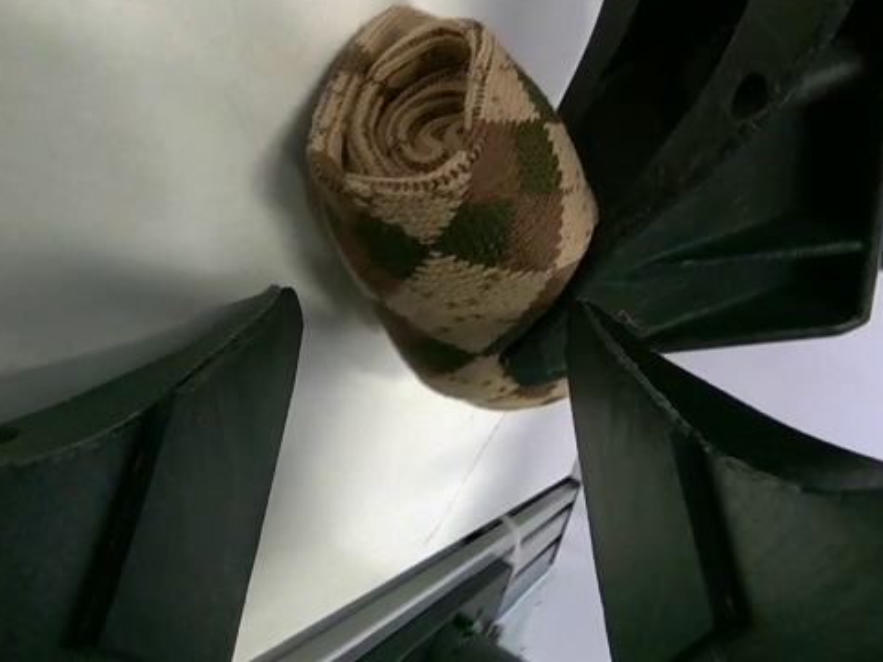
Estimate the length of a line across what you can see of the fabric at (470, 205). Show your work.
Real span: about 4.9 cm
Edge pixels: (353, 275), (573, 146)
Apparent span = sqrt((573 - 353)^2 + (275 - 146)^2) = 255 px
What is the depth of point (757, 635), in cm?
6.0
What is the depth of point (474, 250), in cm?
12.8
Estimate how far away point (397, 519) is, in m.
0.252
